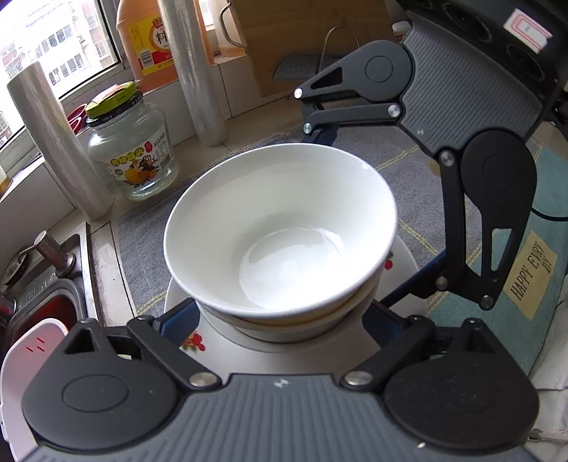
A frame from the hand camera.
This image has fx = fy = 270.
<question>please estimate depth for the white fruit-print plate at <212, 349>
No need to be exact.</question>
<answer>0.18 metres</answer>
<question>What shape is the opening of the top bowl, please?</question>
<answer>Round.</answer>
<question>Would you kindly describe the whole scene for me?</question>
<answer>A black gripper is in front of a stack of bowls resting on a white plate, on a worktop partly covered by a grey-blue cloth. Behind it are a glass jar, an orange bottle and clear plastic-looking rolls near a window. Part of a sink is visible on the left.</answer>
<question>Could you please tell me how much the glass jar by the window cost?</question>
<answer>Sorry, the photo can't show its price.</answer>
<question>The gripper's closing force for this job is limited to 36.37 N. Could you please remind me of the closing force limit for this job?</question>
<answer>36.37 N.</answer>
